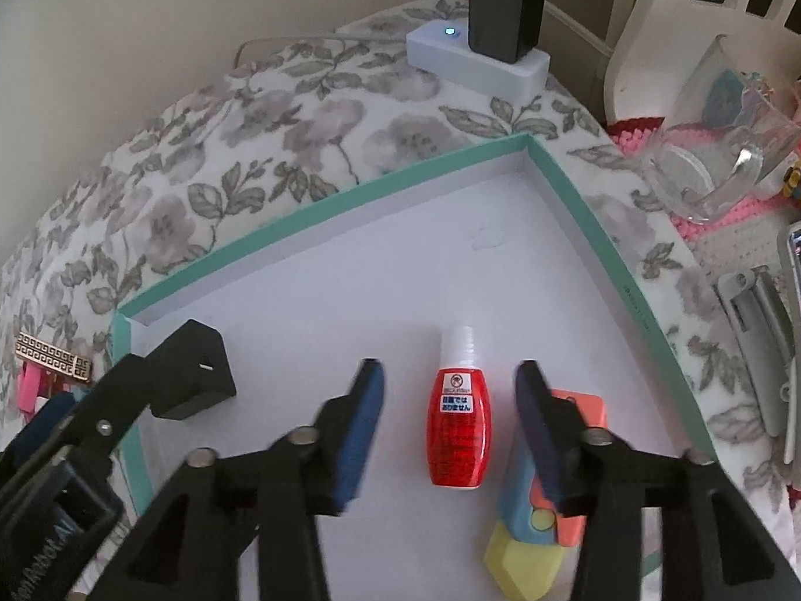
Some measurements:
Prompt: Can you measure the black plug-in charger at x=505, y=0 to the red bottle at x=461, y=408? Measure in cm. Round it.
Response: 24 centimetres

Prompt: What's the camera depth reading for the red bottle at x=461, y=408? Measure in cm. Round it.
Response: 14 centimetres

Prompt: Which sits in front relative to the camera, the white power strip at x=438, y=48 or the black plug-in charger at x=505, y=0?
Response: the black plug-in charger

